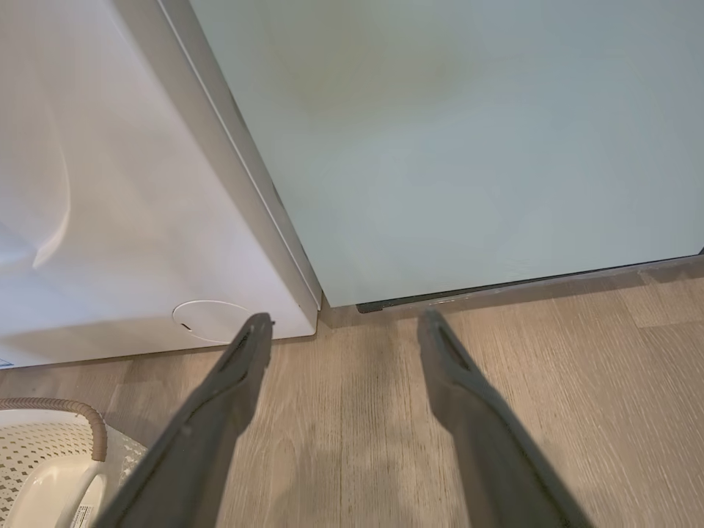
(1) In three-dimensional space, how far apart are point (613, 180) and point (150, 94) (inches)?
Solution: roughly 13.9 in
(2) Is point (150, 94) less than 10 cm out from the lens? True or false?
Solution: False
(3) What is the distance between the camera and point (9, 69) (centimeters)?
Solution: 20.6 cm, roughly.
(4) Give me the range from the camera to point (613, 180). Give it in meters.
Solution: It's about 0.297 m away.
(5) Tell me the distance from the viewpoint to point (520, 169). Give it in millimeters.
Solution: About 283 mm.
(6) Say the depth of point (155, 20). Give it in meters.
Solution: Its depth is about 0.193 m.
